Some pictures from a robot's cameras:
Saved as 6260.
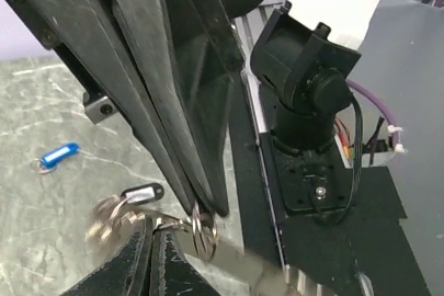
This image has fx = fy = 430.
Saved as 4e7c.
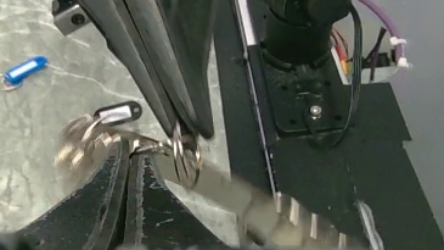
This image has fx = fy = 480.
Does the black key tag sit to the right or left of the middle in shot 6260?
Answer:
left
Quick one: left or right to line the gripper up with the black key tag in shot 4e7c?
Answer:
left
